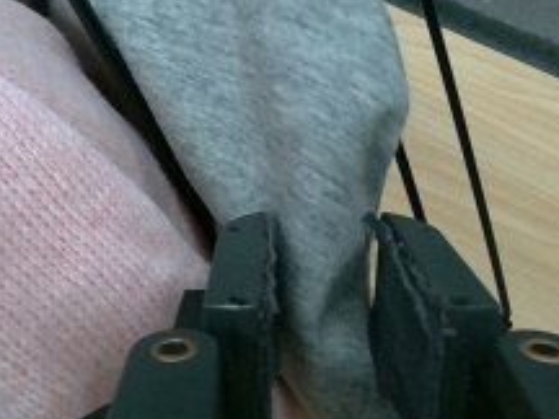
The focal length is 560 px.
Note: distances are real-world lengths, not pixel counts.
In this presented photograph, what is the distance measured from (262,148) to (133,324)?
0.042 meters

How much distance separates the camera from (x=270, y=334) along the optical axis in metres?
0.084

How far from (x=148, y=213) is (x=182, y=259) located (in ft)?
0.042

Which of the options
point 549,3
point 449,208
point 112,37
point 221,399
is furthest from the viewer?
point 549,3

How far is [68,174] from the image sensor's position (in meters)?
0.084

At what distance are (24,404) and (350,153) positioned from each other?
0.208ft

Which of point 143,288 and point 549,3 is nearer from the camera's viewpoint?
point 143,288

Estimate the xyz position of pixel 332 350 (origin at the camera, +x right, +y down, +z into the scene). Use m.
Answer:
(0.010, 0.026, 0.103)

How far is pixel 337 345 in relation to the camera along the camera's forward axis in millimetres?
103

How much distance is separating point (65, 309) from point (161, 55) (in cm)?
4.6

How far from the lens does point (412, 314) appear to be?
0.273ft

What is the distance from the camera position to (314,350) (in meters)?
0.103

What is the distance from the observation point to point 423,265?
0.086 metres

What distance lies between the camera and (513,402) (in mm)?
61

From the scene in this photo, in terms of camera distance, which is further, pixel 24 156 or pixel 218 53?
pixel 218 53

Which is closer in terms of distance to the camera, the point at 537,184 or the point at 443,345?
the point at 443,345

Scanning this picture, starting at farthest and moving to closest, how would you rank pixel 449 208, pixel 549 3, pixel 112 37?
1. pixel 549 3
2. pixel 449 208
3. pixel 112 37

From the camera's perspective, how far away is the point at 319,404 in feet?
0.360

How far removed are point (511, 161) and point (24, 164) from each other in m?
0.266

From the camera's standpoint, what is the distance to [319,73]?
98 millimetres

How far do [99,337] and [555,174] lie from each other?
269 mm

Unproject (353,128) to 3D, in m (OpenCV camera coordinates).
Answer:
(0.013, -0.014, 0.098)

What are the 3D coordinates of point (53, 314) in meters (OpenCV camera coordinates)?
(-0.033, 0.015, 0.081)
